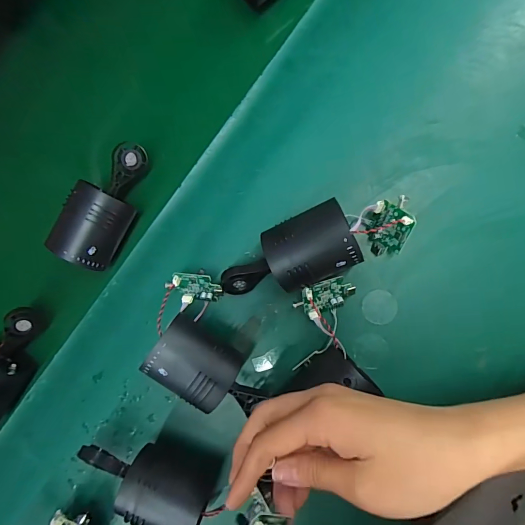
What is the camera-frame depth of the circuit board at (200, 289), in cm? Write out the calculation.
Edges: (174, 287), (221, 287)
True span across the line of sight: about 4.1 cm
Apparent span = 221 - 174 = 47 px
Focal length: about 370 px
Distance from the camera = focal length * true span / apparent span = 370 * 4.1 / 47 = 32.3 cm
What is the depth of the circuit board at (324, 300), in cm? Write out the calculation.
Edges: (294, 308), (351, 284)
True span across the line of sight: about 5.1 cm
Apparent span = sqrt((351 - 294)^2 + (308 - 284)^2) = 62 px
Distance from the camera = focal length * true span / apparent span = 370 * 5.1 / 62 = 30.4 cm
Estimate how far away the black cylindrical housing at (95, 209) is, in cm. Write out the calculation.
Edges: (133, 145), (73, 264)
True span across the line of sight: about 11.9 cm
Apparent span = sqrt((133 - 73)^2 + (264 - 145)^2) = 133 px
Distance from the camera = focal length * true span / apparent span = 370 * 11.9 / 133 = 33.1 cm
